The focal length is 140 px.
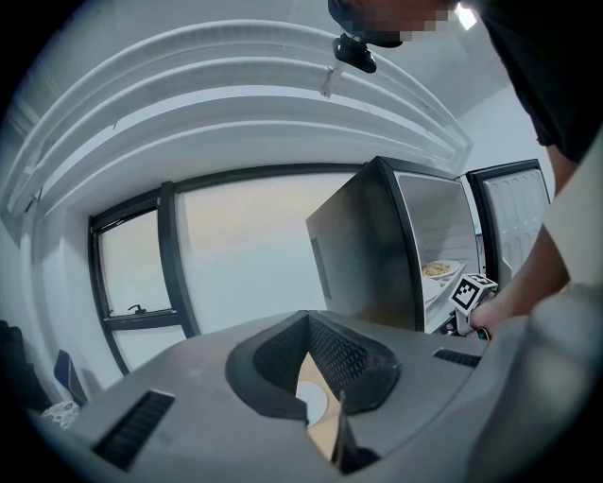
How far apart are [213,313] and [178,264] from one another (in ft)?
1.242

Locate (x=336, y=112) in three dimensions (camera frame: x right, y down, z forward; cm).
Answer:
(24.9, -92.2, 80.1)

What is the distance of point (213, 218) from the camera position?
860 millimetres

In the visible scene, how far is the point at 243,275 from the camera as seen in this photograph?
0.858m

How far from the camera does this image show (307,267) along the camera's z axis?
0.965 metres

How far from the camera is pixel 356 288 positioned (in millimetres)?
276

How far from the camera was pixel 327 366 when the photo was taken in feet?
0.262

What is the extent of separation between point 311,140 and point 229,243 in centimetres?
85.2

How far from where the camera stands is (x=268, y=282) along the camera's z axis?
88.9 centimetres

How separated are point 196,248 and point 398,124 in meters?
1.929

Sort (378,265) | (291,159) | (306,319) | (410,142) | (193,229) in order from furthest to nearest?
(410,142) > (291,159) > (193,229) > (378,265) > (306,319)

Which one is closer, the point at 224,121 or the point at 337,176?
the point at 224,121

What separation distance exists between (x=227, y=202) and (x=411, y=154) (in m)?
1.772

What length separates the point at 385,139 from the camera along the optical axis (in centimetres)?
100.1

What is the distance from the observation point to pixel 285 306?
89.2cm

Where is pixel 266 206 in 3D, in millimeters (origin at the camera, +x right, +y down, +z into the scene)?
(-245, -242, 959)

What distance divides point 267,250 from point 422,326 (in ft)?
2.840

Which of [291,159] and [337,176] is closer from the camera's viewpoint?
[291,159]

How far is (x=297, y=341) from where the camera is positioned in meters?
0.091

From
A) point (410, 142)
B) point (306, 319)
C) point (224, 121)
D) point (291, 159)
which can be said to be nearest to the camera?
point (306, 319)

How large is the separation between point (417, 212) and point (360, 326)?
0.554 m

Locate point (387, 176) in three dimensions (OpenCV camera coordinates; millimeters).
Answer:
(113, -86, 161)

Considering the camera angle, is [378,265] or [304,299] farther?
[304,299]
